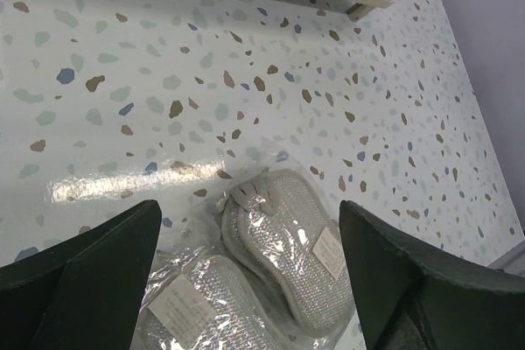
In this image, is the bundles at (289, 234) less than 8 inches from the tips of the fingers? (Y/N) Y
